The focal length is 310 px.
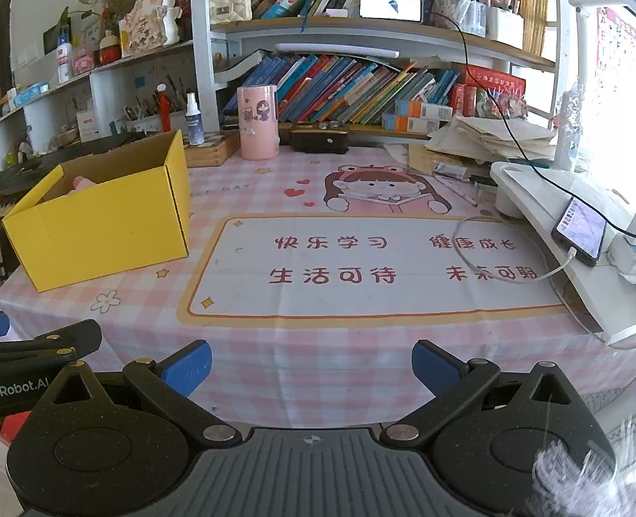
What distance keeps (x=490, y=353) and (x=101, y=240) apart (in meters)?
0.428

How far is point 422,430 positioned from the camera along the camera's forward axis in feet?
0.183

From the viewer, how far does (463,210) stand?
0.455 metres

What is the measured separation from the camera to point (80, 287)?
0.303m

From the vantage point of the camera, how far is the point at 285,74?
2.288 feet

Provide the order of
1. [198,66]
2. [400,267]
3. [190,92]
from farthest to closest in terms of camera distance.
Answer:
1. [190,92]
2. [198,66]
3. [400,267]

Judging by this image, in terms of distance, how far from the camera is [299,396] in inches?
11.56

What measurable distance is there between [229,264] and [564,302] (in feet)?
1.313

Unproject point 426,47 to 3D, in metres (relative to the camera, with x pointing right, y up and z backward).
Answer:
(0.312, 0.604, -0.702)

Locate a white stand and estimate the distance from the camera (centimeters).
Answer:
(538,210), 34.9 centimeters

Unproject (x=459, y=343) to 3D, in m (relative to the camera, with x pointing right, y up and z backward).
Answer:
(0.127, -0.075, -0.252)

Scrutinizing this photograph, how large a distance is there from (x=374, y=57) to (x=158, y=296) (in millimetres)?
733

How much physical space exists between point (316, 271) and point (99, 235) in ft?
0.832

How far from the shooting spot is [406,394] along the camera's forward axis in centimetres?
28.1

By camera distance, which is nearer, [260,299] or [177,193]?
[260,299]

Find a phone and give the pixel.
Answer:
(579,230)

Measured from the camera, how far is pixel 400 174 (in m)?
0.574

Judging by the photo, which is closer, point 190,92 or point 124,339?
point 124,339

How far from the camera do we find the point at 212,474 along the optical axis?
0.137 feet
